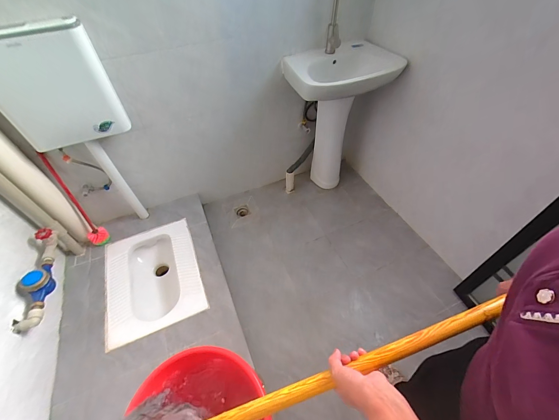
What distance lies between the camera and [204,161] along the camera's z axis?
1581 mm

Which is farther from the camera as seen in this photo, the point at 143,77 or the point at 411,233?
the point at 411,233

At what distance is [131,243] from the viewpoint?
1.42m

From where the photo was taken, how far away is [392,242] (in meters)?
1.57

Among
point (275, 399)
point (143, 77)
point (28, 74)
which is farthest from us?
point (143, 77)

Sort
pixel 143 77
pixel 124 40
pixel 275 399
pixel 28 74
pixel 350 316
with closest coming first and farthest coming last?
pixel 275 399 < pixel 28 74 < pixel 124 40 < pixel 143 77 < pixel 350 316

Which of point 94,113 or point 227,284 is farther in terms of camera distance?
point 227,284

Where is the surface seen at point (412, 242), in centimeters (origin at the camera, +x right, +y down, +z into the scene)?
(78.9, 19.4, 154.4)

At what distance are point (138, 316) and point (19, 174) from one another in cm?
76.7

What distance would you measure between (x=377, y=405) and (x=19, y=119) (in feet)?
4.50

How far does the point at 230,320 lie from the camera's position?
3.724 feet

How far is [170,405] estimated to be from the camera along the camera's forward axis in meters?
0.72

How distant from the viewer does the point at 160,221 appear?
1.59 m

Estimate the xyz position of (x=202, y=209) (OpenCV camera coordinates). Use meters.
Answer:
(-0.499, -0.003, 1.683)

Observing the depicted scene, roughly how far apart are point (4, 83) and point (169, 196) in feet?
2.76

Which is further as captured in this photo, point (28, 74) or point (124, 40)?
point (124, 40)

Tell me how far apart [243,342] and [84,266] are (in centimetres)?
92.2

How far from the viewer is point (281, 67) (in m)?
1.33

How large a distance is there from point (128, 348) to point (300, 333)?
2.415 feet

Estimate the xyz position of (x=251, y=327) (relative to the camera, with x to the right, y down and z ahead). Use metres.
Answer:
(-0.127, 0.535, 1.191)

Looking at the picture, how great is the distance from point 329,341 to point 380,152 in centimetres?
109.6

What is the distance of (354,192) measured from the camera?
1887mm

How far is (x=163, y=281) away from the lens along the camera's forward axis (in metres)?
1.47
